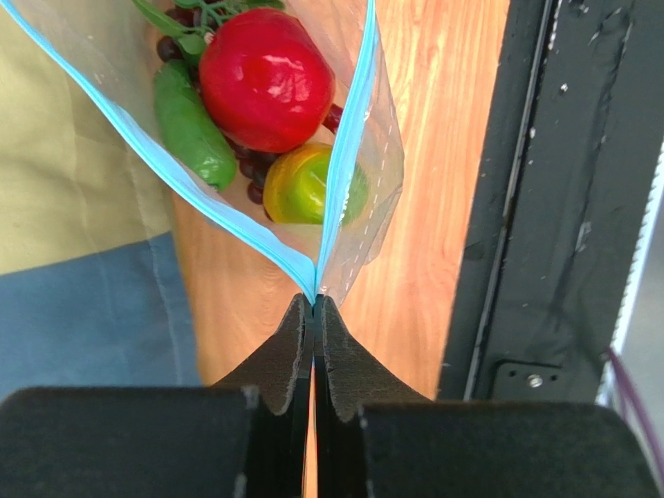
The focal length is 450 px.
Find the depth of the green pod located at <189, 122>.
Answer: Depth: 26.7cm.
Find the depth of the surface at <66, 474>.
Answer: Depth: 2.9cm.
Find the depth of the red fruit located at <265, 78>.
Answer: Depth: 23.4cm.
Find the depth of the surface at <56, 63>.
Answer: Depth: 26.2cm.
